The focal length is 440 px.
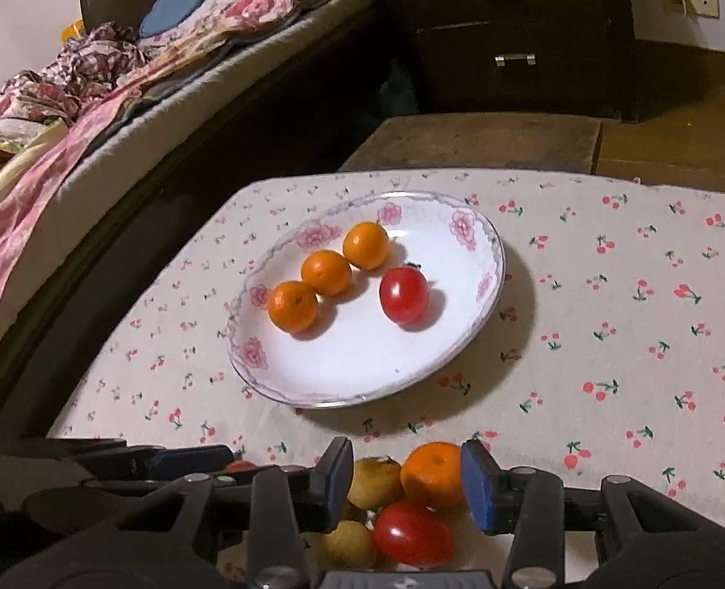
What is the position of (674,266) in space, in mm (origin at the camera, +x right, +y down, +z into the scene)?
(201, -25, 231)

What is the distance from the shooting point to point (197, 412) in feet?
0.959

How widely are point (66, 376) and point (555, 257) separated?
47.8cm

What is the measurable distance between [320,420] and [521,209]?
0.214 meters

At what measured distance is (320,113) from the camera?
29.88 inches

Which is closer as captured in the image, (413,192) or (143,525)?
(143,525)

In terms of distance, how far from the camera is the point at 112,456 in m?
0.192

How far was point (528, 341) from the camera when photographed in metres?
0.239

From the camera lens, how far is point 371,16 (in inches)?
33.79

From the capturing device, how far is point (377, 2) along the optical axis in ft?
2.881

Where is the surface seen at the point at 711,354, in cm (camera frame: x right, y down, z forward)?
(19.2, 2.7, 18.3)

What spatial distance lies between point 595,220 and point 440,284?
12.6 centimetres

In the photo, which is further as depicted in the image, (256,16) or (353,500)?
(256,16)

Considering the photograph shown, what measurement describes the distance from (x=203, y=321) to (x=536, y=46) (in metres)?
0.908

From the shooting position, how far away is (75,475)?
0.149m

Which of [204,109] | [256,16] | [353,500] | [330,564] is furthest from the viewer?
[256,16]

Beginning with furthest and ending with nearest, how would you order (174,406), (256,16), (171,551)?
(256,16) > (174,406) > (171,551)

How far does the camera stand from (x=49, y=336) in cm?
37.3

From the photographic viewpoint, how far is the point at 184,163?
1.717 ft

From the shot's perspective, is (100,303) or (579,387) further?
(100,303)

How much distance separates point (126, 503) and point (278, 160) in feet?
2.052

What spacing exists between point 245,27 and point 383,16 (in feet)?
1.473

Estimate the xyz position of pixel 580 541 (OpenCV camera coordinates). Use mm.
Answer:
(95, 108, 152)
